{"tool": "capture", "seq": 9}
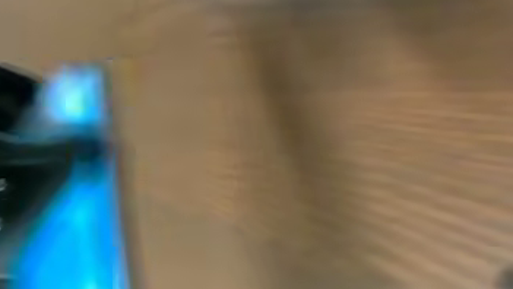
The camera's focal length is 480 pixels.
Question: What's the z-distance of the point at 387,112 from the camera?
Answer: Roughly 329 mm

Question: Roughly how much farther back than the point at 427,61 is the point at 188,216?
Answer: Roughly 343 mm

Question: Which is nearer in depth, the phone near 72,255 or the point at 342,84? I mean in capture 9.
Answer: The phone near 72,255

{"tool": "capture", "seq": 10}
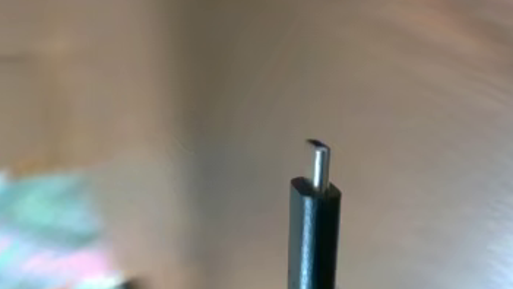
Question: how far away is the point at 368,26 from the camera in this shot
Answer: Roughly 156 mm

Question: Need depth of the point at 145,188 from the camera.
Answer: Roughly 421 mm

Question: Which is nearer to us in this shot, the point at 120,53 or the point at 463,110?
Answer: The point at 463,110

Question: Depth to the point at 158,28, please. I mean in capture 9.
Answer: Roughly 694 mm

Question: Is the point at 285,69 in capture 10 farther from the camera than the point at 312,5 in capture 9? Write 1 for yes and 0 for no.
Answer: 0

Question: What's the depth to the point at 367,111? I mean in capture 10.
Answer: Roughly 163 mm

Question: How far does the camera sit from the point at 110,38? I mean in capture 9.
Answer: Roughly 821 mm

